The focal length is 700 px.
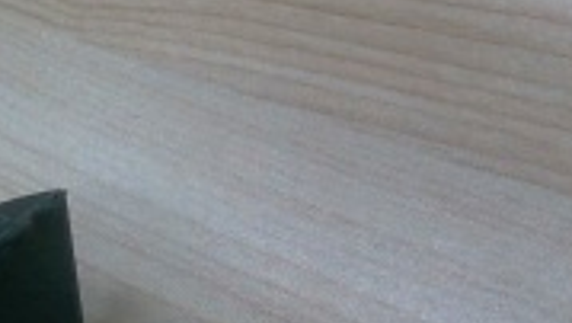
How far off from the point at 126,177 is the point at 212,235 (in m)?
0.02

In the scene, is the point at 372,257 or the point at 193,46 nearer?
the point at 372,257

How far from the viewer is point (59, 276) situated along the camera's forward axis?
0.267 ft

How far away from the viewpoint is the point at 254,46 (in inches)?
4.76

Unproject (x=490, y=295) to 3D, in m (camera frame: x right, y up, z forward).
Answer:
(0.029, -0.019, 0.097)

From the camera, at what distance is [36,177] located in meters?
0.11

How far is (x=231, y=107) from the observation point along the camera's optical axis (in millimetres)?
116

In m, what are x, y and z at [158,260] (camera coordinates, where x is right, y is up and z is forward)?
(-0.018, -0.015, 0.104)

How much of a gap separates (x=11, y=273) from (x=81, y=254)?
3.4 cm

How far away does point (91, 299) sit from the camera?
0.10m

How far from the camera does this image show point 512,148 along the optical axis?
107 mm

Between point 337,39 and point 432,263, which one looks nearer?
point 432,263

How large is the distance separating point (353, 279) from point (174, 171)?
0.03 meters

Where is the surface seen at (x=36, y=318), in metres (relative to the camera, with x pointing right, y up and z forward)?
(-0.027, -0.017, 0.077)

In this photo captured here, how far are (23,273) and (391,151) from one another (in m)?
0.06

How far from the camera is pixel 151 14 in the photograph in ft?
0.41

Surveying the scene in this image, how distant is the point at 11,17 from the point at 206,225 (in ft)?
0.18

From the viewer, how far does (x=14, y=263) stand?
0.240 feet

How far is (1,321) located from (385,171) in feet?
0.19

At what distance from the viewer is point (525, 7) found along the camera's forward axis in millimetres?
120
